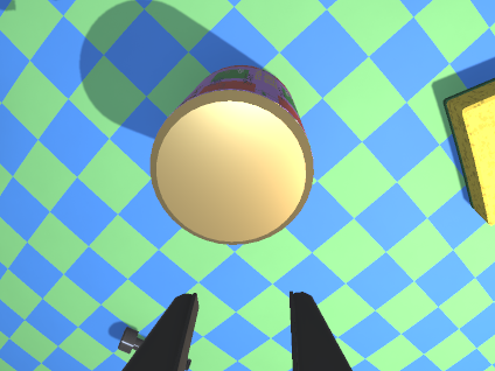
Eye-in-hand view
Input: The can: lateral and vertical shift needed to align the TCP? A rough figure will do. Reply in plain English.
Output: Approximately 0.01 m left and 0.01 m up.
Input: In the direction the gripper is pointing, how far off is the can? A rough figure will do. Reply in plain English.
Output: 0.09 m along the approach axis.
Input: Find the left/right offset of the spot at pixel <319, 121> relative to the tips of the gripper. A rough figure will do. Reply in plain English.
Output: It's 0.04 m right.
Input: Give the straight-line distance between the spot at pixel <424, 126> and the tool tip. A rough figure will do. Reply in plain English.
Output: It's 0.23 m.
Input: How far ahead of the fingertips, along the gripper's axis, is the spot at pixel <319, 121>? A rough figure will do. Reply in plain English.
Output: About 0.20 m.
